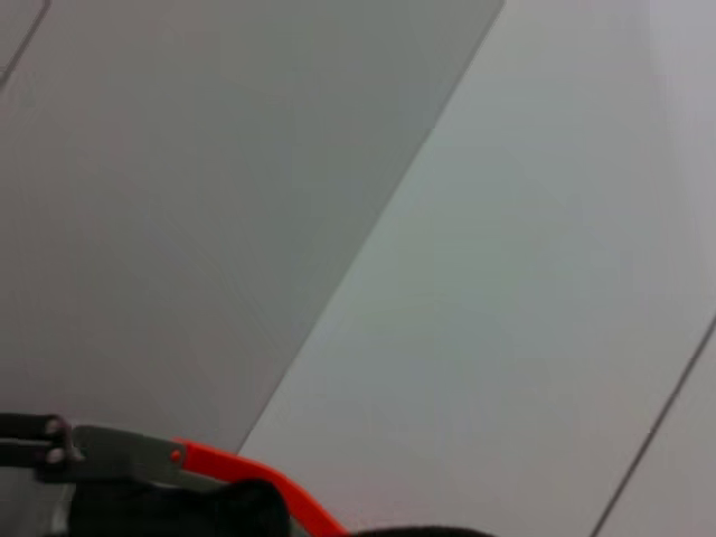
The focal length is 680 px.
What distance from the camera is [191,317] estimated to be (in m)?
0.756

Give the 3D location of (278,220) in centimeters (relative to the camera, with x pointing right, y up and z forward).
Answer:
(-10.0, 5.7, 77.2)

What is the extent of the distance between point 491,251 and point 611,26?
0.258 metres

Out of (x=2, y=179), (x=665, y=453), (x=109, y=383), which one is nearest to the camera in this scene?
(x=665, y=453)

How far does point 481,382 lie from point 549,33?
15.54 inches

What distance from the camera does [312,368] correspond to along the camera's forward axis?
826mm

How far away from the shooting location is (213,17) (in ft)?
2.132

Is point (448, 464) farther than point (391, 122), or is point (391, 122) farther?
point (391, 122)

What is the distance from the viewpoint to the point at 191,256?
2.396ft

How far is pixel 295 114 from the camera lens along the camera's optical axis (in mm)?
734

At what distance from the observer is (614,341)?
569 millimetres

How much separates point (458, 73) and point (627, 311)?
0.395 m

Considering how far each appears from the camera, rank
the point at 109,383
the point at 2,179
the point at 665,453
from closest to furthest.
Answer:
the point at 665,453 < the point at 2,179 < the point at 109,383

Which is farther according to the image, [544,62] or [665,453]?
[544,62]

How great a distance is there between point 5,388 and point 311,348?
13.11 inches

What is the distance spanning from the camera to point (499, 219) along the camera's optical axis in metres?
0.703

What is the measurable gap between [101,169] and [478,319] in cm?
39.2

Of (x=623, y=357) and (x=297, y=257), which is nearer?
(x=623, y=357)

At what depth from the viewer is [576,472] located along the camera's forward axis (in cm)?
55.3

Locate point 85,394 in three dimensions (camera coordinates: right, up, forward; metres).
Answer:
(-0.295, -0.131, 0.720)

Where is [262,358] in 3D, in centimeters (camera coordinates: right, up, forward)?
(-12.6, -10.8, 82.8)

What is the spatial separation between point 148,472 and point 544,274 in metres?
0.405

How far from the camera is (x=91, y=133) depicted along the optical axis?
0.632 metres
